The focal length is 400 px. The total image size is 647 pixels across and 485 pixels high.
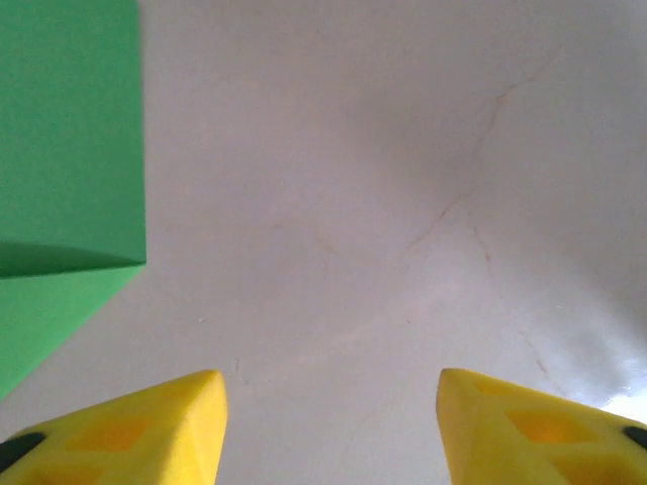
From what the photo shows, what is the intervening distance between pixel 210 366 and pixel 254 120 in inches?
4.37

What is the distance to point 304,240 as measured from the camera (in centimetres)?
18.0

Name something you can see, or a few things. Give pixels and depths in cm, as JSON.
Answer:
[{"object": "paper", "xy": [61, 152], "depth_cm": 15.2}]

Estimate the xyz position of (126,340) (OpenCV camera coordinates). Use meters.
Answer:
(-0.085, 0.042, 0.171)

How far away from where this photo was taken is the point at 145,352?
0.569 ft

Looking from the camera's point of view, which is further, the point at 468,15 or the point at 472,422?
the point at 468,15

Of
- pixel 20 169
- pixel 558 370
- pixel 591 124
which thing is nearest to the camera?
pixel 20 169

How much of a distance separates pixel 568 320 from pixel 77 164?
254 millimetres

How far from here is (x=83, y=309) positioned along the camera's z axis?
0.165m

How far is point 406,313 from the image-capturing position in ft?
0.648

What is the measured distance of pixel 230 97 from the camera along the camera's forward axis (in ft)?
0.534

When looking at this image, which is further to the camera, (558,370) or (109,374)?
(558,370)

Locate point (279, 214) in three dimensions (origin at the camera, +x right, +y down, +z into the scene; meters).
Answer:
(-0.020, -0.012, 0.175)

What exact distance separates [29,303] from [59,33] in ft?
0.344

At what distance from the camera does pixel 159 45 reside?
154 mm

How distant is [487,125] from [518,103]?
0.063 ft

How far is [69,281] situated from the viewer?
0.529 feet

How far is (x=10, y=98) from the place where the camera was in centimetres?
14.6
